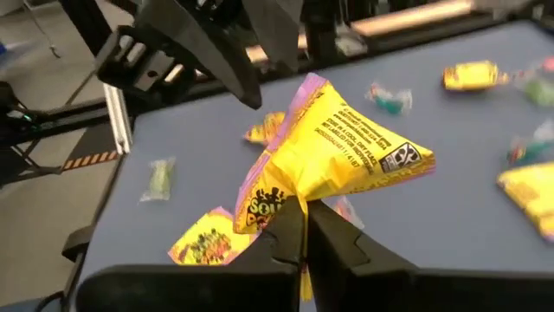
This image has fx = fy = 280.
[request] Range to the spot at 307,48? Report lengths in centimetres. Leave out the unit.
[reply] 51.9
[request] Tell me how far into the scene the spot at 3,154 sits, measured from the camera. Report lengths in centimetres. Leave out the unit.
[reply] 182.1
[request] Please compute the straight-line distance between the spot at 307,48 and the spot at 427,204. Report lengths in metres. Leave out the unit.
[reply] 0.358
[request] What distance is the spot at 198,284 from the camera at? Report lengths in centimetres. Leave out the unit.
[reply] 3.5
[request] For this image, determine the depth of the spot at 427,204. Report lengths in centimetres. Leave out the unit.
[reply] 28.2
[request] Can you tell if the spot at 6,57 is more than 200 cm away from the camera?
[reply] yes
